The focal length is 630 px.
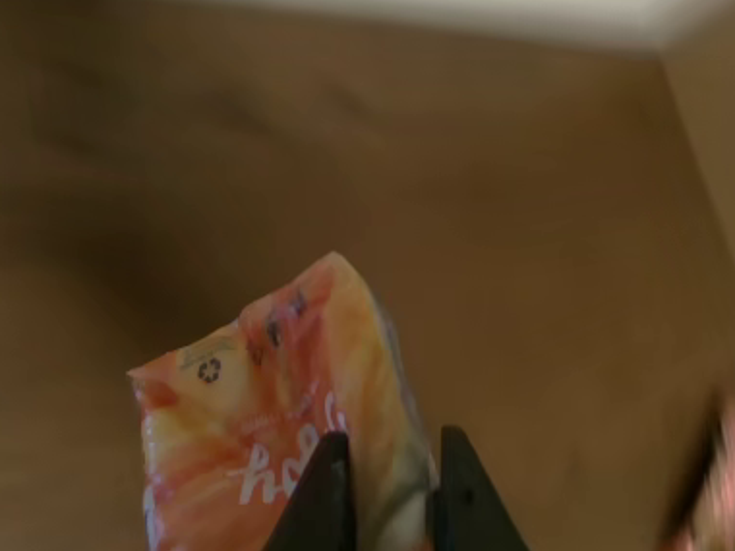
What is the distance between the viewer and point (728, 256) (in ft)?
1.91

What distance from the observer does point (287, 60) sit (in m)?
0.40

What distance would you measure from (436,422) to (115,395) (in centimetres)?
18.2

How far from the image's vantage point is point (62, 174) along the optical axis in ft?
1.03

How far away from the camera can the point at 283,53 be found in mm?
403

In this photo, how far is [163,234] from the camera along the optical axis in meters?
0.33

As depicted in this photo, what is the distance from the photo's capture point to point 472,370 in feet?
1.32

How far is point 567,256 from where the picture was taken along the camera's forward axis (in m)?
0.48

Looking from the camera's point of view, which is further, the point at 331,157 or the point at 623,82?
the point at 623,82

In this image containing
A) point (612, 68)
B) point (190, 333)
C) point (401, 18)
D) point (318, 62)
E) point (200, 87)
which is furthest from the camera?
point (612, 68)

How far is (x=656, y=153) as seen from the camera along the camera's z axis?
57.2 centimetres

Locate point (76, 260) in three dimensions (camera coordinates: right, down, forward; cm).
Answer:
(-14.1, -0.8, 30.8)

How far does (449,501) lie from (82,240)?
0.28 meters

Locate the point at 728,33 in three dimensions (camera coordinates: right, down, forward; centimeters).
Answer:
(32.6, -21.8, 54.8)

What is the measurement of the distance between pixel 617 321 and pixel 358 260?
227 millimetres

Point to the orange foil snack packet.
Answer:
(258, 439)

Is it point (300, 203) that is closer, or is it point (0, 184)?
point (0, 184)

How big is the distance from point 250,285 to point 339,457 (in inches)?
10.60
